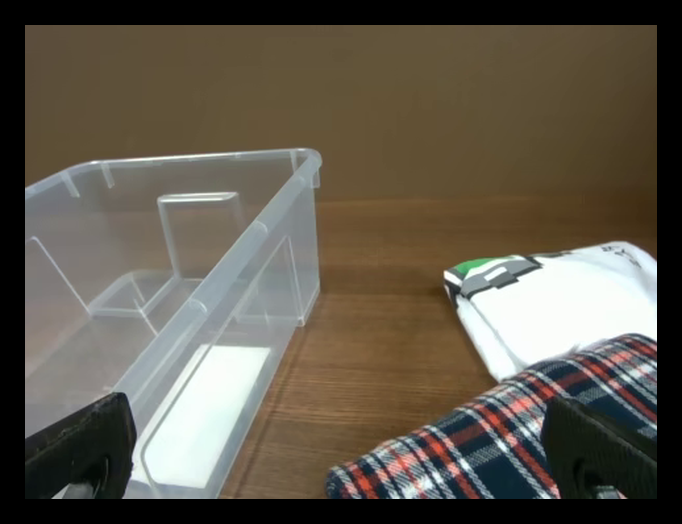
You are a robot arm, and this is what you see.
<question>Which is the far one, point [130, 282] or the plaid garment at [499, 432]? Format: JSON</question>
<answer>{"answer": "point [130, 282]"}</answer>
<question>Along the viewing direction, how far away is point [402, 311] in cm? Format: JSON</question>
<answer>{"answer_cm": 38.9}</answer>
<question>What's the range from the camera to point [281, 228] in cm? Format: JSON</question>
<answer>{"answer_cm": 30.0}</answer>
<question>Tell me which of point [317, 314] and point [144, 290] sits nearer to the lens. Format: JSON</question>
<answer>{"answer": "point [317, 314]"}</answer>
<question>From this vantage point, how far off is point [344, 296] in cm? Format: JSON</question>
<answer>{"answer_cm": 42.0}</answer>
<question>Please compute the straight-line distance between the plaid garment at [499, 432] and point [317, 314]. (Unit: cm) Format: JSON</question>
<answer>{"answer_cm": 22.0}</answer>
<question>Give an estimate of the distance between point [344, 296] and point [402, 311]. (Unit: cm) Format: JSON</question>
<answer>{"answer_cm": 6.2}</answer>
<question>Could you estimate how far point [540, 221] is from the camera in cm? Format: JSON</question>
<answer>{"answer_cm": 49.8}</answer>
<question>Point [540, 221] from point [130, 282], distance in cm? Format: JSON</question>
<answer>{"answer_cm": 48.0}</answer>
